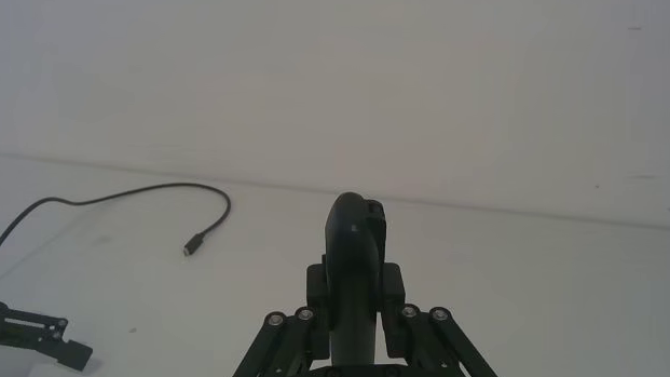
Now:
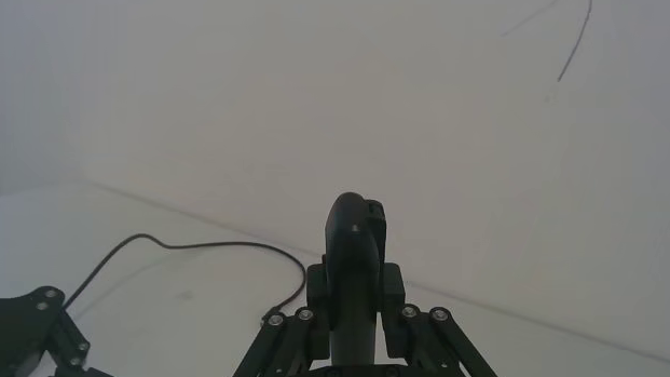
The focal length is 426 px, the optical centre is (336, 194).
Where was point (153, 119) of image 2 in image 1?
[34, 73]
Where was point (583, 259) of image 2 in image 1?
[495, 135]
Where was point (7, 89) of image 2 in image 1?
out of view
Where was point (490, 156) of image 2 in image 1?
[387, 45]
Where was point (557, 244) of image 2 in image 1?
[468, 124]
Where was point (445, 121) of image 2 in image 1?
[334, 16]
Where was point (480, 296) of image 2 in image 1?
[406, 191]
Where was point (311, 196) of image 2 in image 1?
[220, 124]
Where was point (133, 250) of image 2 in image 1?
[42, 213]
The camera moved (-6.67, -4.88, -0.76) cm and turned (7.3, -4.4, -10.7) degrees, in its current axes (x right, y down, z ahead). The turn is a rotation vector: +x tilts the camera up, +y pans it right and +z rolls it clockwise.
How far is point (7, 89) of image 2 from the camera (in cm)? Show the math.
Match in image 1: out of view, so can't triangulate
Estimated depth ≈ 74.7 cm
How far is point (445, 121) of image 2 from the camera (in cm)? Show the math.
Match in image 1: (334, 16)
Lens distortion: small
Without the rotation = (334, 16) rotated by (-7.3, 4.4, 10.7) degrees = (393, 81)
Disparity in x = 393 − 445 = -52 px
Pixels from centre = 393 − 336 = 57 px
Depth = (focal length × move right − pixels from centre × move ahead) ÷ disparity = (426 × (-6.67) − 57 × (-0.76)) ÷ (-52) = (-2841.42 − (-43.32)) ÷ (-52) = -2798.1 ÷ (-52) = 53.8 cm
